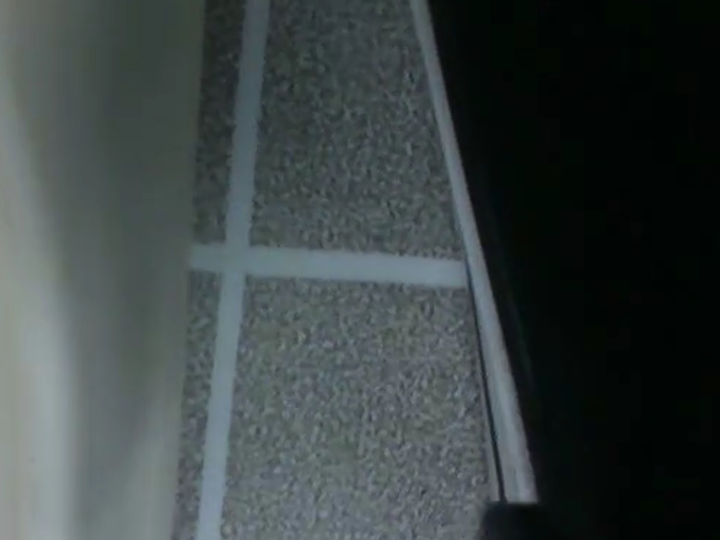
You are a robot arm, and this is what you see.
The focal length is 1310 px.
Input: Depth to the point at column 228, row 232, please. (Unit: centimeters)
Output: 14.7 cm
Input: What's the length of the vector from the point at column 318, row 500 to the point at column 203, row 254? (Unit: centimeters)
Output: 3.3 cm
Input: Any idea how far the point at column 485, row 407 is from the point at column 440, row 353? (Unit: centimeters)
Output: 0.8 cm
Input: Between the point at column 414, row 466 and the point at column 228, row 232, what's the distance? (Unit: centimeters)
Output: 3.6 cm
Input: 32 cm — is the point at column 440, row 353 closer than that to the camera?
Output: Yes
